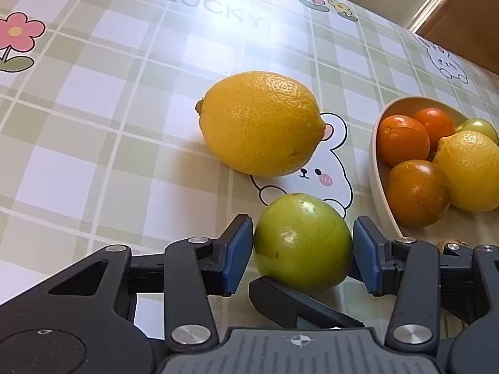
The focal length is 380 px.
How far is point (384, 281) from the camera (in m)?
0.100
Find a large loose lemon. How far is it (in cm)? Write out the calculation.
Pixel: (261, 122)
Edge pixels: (207, 145), (316, 103)
Size in pixels = √((316 - 207)² + (145 - 103)²) = 117 px
Physical size ≈ 5.7 cm
Distance from the camera = focal length · physical size / size in pixels = 380 · 5.7 / 117 = 18.5 cm
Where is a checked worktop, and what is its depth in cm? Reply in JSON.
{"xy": [58, 122], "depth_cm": 16.2}
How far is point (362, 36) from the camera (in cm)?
37.5
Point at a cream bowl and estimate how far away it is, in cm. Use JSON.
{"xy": [379, 192], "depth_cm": 20.8}
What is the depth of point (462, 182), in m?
0.234
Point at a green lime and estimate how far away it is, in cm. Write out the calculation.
Pixel: (303, 240)
Edge pixels: (286, 285), (323, 200)
Size in pixels = √((323 - 286)² + (285 - 200)²) = 93 px
Physical size ≈ 3.5 cm
Distance from the camera = focal length · physical size / size in pixels = 380 · 3.5 / 93 = 14.3 cm
